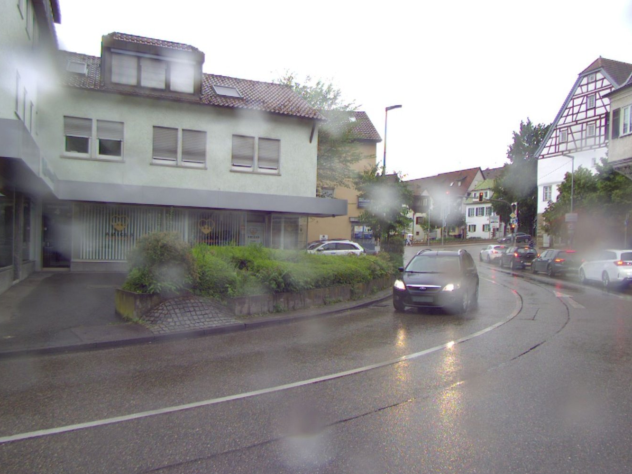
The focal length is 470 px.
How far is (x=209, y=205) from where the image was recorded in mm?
19064

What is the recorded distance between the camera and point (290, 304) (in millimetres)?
11437

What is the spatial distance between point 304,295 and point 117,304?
4.64m

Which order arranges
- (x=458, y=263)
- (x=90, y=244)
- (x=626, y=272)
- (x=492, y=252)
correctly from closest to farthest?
(x=458, y=263), (x=90, y=244), (x=626, y=272), (x=492, y=252)

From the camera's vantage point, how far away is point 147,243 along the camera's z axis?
30.4 ft

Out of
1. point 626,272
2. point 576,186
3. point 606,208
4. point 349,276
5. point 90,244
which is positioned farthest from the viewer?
point 576,186

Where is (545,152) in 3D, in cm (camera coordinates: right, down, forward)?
(2593, -924, 5621)

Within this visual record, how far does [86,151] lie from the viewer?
17.1 metres

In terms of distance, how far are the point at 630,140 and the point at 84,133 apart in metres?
25.5

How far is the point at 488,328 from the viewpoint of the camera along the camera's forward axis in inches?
361

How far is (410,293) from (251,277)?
4.08m

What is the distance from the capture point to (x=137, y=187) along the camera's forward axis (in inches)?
672

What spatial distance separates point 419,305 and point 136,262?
6.94 meters

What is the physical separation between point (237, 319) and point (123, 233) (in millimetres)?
10105

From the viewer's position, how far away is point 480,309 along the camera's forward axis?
1189 cm

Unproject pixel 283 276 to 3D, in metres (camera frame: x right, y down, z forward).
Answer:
(-0.81, 0.91, 11.21)

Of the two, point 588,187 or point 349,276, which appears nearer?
point 349,276

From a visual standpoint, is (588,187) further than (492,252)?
Yes

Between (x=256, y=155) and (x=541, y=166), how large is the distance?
46441 mm

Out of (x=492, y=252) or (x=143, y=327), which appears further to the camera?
(x=492, y=252)

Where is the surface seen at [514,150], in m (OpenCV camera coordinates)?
(30.87, -12.89, 76.88)

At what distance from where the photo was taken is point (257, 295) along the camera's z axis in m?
10.5

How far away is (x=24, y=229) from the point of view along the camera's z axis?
16116 mm
